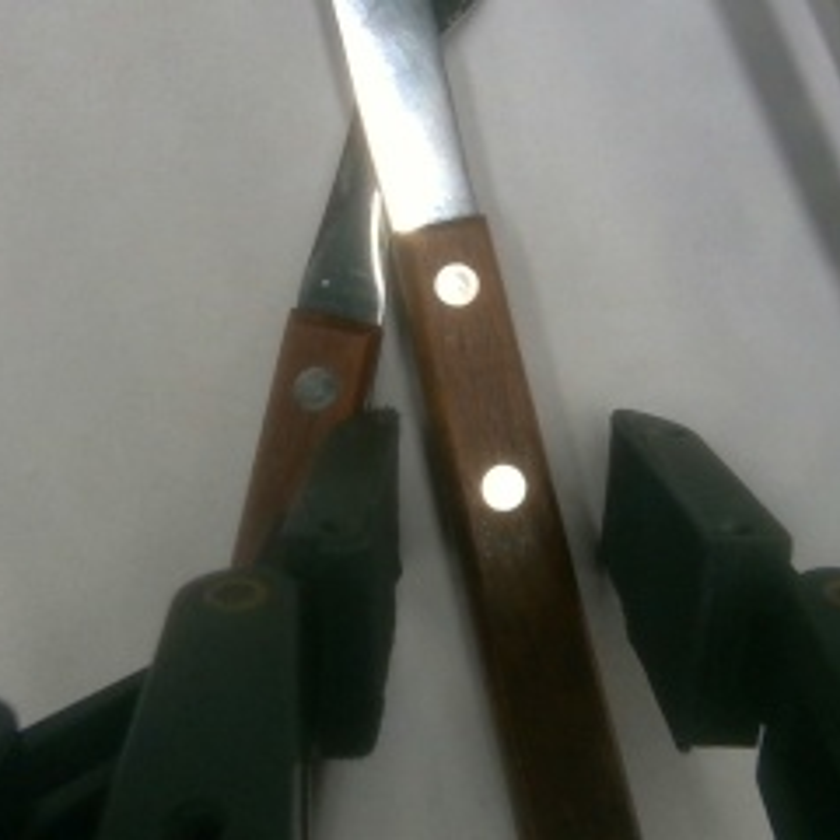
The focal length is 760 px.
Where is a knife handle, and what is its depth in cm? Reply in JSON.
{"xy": [568, 785], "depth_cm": 9.8}
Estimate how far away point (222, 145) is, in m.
0.114
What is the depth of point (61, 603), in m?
0.111
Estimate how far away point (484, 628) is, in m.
0.100
